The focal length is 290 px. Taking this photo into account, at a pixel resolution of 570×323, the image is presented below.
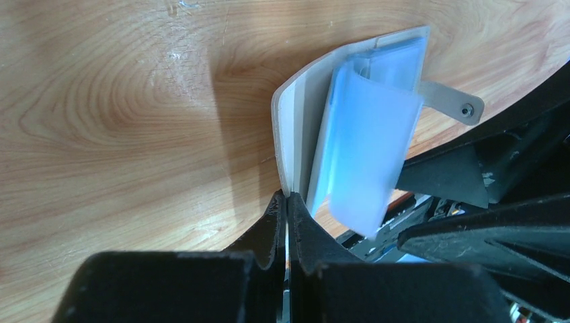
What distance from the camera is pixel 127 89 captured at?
0.348ft

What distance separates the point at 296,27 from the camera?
0.450 ft

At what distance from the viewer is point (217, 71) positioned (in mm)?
124

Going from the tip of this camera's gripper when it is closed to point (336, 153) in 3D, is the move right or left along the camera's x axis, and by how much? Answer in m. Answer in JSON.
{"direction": "right", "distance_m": 0.028}

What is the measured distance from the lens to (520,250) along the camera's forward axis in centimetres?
12.0

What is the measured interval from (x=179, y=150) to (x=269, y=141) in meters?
0.050

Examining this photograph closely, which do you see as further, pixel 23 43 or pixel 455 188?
pixel 455 188

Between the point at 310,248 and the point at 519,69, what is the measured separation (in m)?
0.436

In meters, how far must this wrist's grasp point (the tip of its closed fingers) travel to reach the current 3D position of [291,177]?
0.016

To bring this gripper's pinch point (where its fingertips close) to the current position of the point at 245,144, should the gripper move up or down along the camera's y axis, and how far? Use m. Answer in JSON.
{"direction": "up", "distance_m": 0.028}

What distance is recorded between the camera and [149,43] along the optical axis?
103mm

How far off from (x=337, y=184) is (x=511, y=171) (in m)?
0.096

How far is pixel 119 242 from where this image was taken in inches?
5.30

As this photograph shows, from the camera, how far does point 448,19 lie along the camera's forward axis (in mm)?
214

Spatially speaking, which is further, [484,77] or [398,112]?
[484,77]

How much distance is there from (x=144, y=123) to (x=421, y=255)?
13.4cm

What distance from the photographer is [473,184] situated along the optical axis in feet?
0.544

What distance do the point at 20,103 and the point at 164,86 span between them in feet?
0.144

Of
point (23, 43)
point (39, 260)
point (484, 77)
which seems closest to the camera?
point (23, 43)

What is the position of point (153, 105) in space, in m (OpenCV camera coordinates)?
(-0.054, -0.023, 0.115)

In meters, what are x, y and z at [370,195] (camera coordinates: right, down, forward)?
(0.046, 0.018, 0.168)

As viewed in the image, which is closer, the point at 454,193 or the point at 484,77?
the point at 454,193

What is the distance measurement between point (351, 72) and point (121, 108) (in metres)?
0.111

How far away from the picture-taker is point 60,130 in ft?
0.326

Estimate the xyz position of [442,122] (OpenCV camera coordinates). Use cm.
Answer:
(15.7, -4.4, 29.8)

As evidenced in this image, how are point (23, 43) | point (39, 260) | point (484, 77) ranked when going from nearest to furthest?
point (23, 43), point (39, 260), point (484, 77)

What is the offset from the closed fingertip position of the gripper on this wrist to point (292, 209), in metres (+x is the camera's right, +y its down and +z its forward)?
(0.002, 0.001, -0.034)
